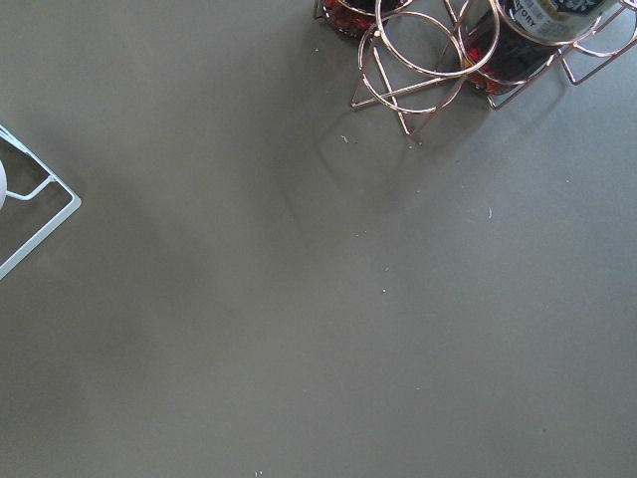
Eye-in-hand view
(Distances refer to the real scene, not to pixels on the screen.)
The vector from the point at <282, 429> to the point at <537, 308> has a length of 244 mm.
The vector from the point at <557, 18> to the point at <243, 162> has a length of 254 mm.
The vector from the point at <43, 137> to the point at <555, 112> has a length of 460 mm.
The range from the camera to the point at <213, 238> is 385 mm.
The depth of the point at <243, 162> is 398 mm.
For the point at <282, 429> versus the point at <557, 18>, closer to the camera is the point at <557, 18>.
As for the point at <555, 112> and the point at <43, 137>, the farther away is the point at <555, 112>.
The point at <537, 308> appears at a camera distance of 410 mm.
